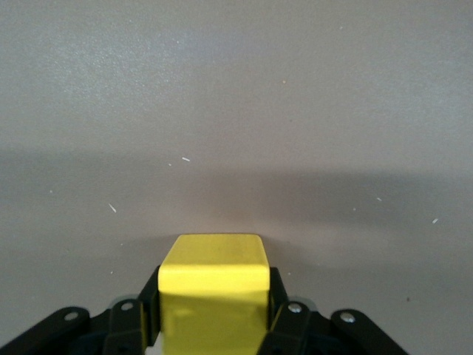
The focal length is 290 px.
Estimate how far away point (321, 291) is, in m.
0.18
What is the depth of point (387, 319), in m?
0.18
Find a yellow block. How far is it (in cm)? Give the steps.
Pixel: (214, 275)
Edges: (160, 294), (267, 294)
Size in the image = 267 - 160 = 107 px
True size ~ 4.8 cm
Distance = focal length * true size / size in the image = 290 * 4.8 / 107 = 13.0 cm
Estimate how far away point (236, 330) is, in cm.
13.0
